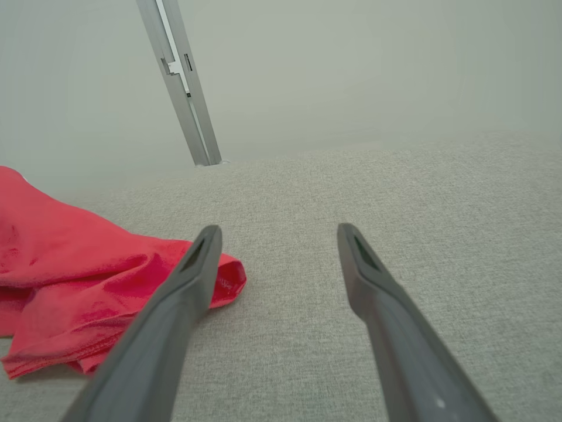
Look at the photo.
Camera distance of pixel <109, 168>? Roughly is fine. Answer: 768 mm.
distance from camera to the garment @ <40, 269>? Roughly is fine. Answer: 200 mm.
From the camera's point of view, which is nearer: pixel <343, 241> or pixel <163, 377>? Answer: Pixel <163, 377>.
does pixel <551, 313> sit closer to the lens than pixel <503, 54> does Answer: Yes.
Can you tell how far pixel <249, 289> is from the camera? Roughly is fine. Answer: 221 mm.
